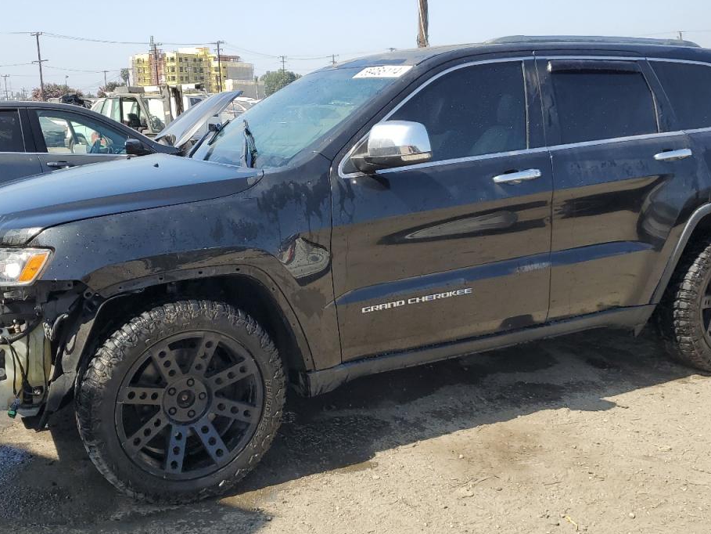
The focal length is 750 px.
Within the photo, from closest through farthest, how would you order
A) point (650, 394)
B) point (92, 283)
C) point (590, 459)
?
point (92, 283)
point (590, 459)
point (650, 394)

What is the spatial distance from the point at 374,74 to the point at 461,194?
32.1 inches

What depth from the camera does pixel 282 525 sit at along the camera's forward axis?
306cm

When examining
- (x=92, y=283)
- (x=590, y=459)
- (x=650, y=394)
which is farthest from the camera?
(x=650, y=394)

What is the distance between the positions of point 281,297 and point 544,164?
5.12 ft

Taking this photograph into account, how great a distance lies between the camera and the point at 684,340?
443 cm

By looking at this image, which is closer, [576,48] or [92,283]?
[92,283]

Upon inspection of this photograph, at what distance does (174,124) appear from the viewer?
366 inches

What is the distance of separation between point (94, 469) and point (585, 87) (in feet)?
10.5

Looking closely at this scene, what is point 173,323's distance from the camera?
3058 mm

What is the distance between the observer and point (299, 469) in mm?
3518

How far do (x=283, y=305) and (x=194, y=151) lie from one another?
58.1 inches

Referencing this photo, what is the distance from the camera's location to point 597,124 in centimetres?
411

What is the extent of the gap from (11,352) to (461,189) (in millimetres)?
2118

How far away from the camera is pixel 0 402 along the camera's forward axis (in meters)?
3.03

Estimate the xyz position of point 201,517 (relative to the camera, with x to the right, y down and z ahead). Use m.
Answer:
(-0.64, 1.04, 3.12)

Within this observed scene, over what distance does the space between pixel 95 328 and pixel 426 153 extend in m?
1.58

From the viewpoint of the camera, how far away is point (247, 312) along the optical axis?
11.2 feet

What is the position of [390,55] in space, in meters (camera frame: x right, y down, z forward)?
(0.20, -1.18, 4.19)

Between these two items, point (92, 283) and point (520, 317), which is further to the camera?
point (520, 317)

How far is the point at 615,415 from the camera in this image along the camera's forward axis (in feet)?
13.4

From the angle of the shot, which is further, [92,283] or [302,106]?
[302,106]

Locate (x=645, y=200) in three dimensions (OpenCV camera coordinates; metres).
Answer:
(1.60, -0.36, 4.16)
